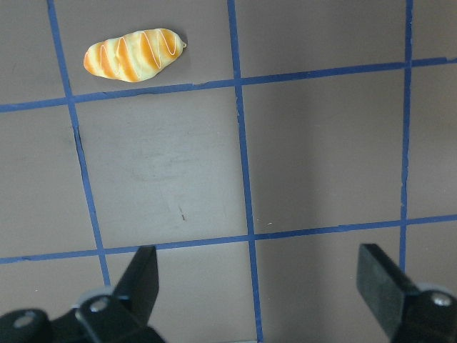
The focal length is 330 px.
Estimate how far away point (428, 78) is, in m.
0.470
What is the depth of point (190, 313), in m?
0.562
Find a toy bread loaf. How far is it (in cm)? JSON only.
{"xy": [132, 57], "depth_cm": 42.4}
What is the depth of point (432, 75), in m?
0.469
